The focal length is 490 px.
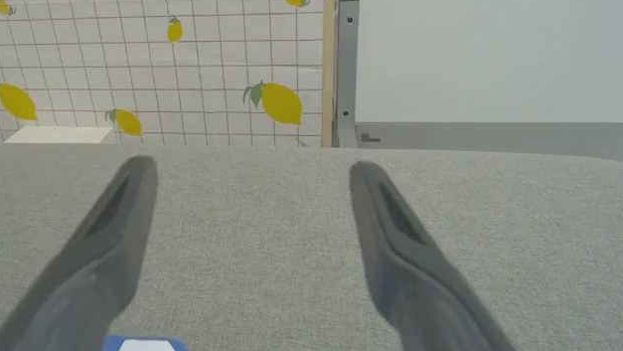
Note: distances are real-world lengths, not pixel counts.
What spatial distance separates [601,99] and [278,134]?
720 mm

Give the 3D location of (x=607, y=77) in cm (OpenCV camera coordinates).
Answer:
(63.3, -21.5, 114.1)

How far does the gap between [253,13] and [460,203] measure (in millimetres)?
629

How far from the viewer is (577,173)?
1.527 ft

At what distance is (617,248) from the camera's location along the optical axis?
36.9 centimetres

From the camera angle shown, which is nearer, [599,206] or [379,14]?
[599,206]

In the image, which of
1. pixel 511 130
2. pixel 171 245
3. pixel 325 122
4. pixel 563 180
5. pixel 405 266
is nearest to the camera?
pixel 405 266

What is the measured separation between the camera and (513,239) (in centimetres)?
36.9

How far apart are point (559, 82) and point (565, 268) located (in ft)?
3.051

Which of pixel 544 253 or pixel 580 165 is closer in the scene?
pixel 544 253

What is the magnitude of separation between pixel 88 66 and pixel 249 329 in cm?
85.8

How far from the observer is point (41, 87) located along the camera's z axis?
0.991 m

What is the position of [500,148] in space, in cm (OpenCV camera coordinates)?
(43.9, -6.7, 123.9)

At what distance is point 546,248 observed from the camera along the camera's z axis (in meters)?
0.362

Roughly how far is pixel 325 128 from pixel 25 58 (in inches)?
25.79

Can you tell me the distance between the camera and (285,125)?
3.343 ft

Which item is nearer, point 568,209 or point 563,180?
point 568,209

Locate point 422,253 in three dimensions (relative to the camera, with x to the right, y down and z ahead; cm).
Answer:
(1.8, 1.2, 8.6)

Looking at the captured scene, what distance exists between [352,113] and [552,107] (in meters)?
0.442

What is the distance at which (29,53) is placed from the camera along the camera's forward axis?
948 millimetres

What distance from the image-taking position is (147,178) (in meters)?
0.101

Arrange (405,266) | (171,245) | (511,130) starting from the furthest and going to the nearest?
(511,130) → (171,245) → (405,266)

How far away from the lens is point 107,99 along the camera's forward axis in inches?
39.47
